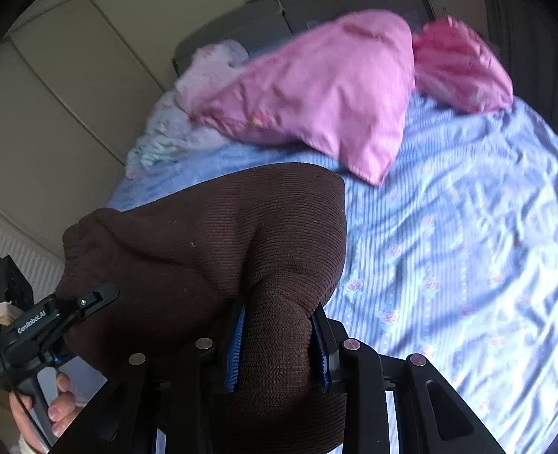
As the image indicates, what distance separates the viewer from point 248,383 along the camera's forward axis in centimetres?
6.9

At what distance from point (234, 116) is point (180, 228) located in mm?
394

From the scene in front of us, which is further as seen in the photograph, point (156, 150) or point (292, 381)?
point (156, 150)

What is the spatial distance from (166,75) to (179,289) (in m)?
2.30

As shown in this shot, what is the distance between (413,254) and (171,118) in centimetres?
94.1

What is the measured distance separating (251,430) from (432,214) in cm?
31.4

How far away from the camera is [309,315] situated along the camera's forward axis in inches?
3.92

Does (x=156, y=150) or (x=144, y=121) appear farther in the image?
(x=144, y=121)

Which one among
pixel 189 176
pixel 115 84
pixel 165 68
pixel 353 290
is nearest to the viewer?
pixel 353 290

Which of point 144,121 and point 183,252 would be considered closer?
point 183,252

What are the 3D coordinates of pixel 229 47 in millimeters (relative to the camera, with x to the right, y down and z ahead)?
(-224, -841, 785)

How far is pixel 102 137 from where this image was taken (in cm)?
121.3

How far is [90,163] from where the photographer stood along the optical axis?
1.15 m

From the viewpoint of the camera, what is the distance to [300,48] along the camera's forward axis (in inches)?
15.19

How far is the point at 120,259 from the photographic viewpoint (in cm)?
15.6

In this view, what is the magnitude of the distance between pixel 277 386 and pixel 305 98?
15.09 inches

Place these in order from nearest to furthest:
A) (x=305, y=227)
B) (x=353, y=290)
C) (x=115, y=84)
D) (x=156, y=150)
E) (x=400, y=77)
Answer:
(x=305, y=227) < (x=353, y=290) < (x=400, y=77) < (x=156, y=150) < (x=115, y=84)

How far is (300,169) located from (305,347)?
0.372ft

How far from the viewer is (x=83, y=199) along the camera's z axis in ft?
3.68

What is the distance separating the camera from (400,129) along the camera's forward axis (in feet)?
1.01

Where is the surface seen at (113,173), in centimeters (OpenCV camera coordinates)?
(-126.5, -43.0, 135.0)

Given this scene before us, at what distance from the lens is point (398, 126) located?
0.30m

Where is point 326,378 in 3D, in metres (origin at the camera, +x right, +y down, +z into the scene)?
(0.016, 0.049, 0.060)
